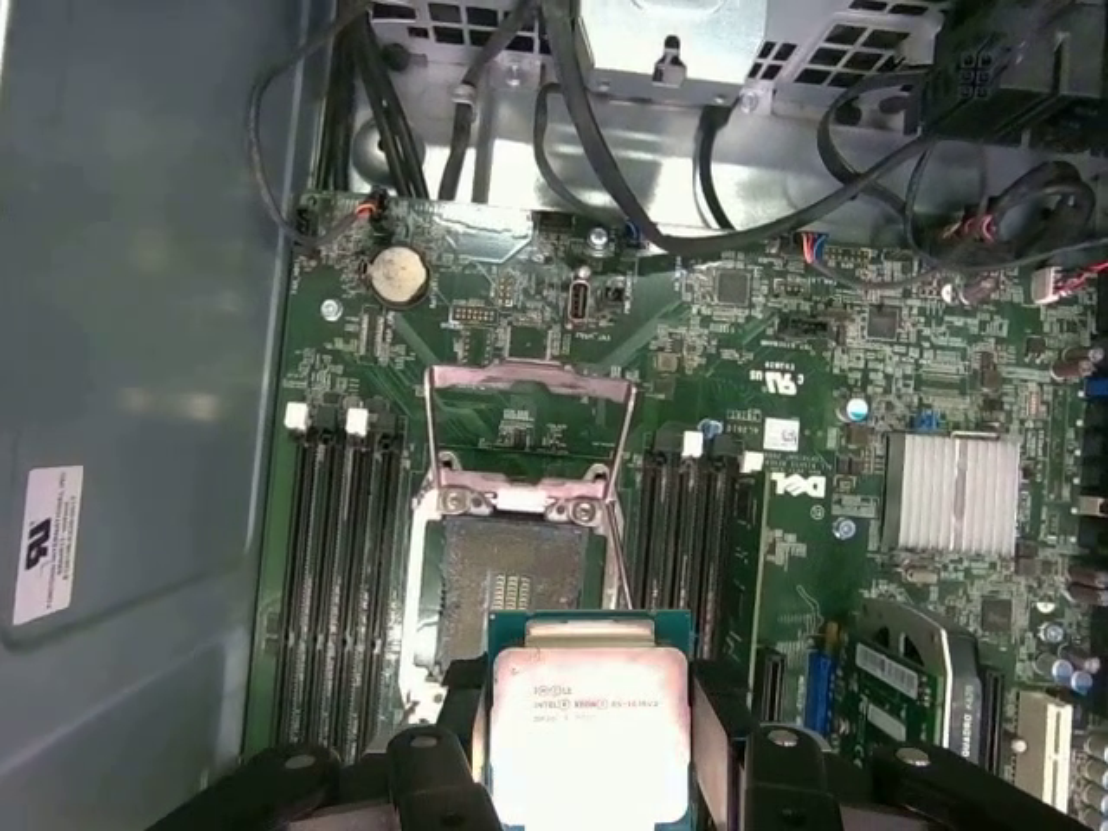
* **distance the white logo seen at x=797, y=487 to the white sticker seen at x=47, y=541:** 0.227 m.
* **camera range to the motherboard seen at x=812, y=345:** 0.258 m.
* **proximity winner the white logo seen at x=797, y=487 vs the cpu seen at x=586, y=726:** The cpu.
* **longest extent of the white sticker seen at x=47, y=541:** 0.031 m.
